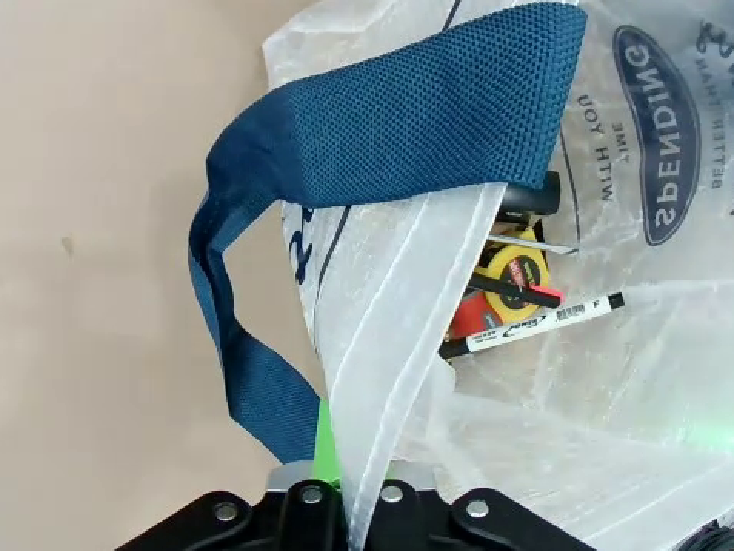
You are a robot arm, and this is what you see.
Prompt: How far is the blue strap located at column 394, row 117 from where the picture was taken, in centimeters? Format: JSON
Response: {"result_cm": 10.1}

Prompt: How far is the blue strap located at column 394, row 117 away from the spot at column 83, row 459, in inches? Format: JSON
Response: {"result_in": 13.2}

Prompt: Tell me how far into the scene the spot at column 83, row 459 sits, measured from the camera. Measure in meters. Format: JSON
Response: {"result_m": 0.325}

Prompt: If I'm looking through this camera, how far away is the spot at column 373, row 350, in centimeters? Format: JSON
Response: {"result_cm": 10.4}

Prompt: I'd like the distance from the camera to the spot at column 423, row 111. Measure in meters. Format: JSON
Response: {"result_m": 0.097}

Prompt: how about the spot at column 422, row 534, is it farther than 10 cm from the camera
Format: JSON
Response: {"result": false}

